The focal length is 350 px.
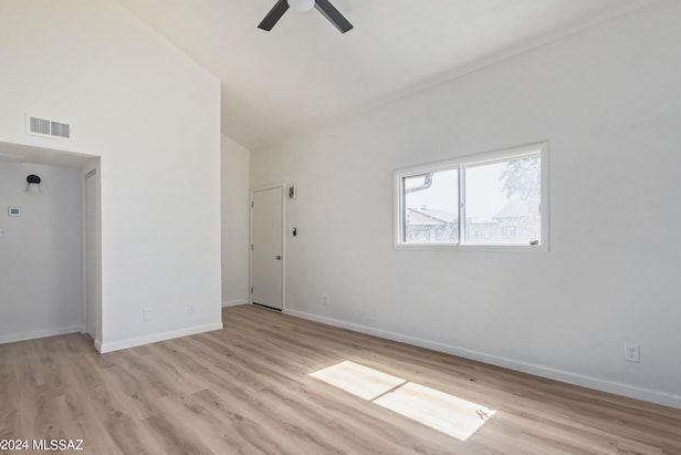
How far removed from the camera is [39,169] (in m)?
4.29

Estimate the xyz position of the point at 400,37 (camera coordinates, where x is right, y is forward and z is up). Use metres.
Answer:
(0.57, 3.30, 1.78)

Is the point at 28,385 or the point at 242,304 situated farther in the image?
the point at 242,304

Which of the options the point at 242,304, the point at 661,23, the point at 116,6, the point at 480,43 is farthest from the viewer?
the point at 242,304

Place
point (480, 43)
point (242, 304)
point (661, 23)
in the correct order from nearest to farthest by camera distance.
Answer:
point (661, 23) < point (480, 43) < point (242, 304)

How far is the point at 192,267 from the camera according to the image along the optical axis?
4470 mm

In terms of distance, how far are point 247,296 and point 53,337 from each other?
282 cm

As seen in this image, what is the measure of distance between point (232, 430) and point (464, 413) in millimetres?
1561

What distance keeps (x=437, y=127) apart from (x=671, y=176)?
1987mm

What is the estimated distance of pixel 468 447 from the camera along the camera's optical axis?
2.03 meters

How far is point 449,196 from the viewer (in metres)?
3.77

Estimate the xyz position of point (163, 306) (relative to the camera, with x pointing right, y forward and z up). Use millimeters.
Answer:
(-2125, 4211, -942)

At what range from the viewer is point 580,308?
2.84 metres

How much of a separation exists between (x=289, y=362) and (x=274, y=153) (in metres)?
3.67

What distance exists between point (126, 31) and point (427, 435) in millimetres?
4903

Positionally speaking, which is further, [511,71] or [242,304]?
[242,304]

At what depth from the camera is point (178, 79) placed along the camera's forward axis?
14.3ft

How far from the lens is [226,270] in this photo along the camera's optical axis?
20.4 ft

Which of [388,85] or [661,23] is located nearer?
[661,23]

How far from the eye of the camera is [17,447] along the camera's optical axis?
2053 millimetres

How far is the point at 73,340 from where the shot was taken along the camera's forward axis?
419 centimetres

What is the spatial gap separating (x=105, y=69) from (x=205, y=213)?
6.15ft

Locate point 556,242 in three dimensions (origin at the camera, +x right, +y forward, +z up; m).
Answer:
(1.84, 2.96, -0.13)
